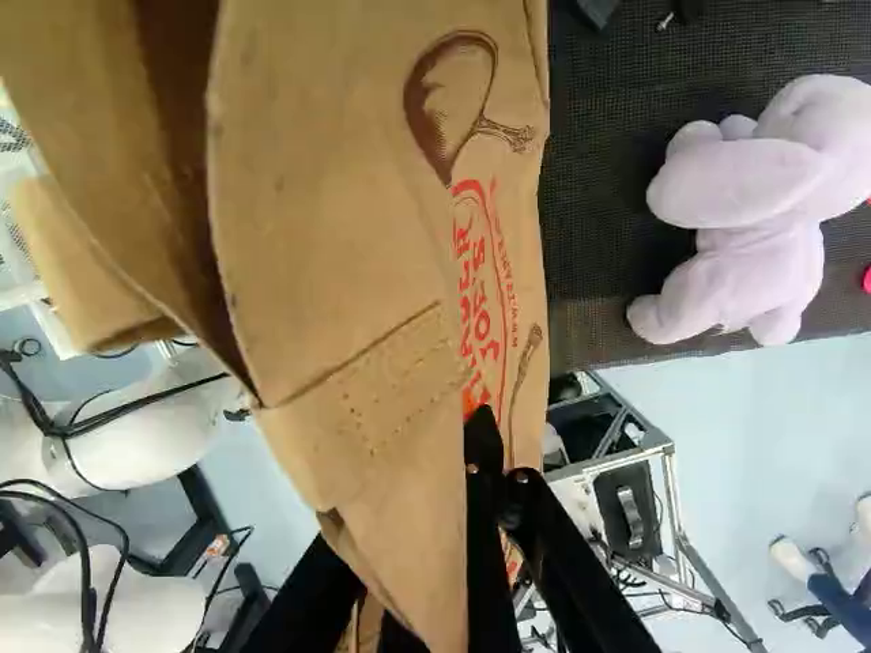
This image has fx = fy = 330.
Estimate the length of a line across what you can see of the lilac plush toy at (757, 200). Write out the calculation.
Real size ≈ 23.9 cm
Endpoints: (736, 329), (775, 97)
Size in the image = sqrt((775 - 736)^2 + (329 - 97)^2) = 235 px
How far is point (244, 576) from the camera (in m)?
1.492
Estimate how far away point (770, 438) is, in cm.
131.3
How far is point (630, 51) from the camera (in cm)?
38.1
